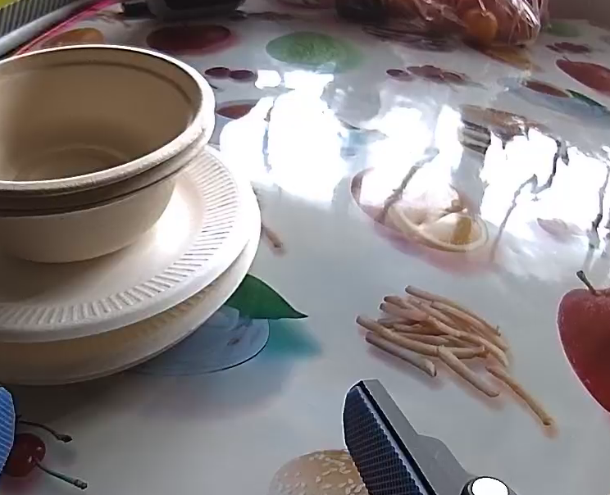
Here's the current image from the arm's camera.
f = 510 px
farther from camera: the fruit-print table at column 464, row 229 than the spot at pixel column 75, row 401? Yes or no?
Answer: yes
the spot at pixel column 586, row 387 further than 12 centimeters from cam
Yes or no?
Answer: yes
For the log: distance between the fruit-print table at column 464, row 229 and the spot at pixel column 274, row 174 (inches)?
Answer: 4.4 inches
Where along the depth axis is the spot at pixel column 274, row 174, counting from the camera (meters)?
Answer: 0.285 meters
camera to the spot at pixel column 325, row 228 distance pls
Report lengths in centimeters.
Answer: 25.5 centimeters
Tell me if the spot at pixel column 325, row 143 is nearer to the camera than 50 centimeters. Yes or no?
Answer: yes
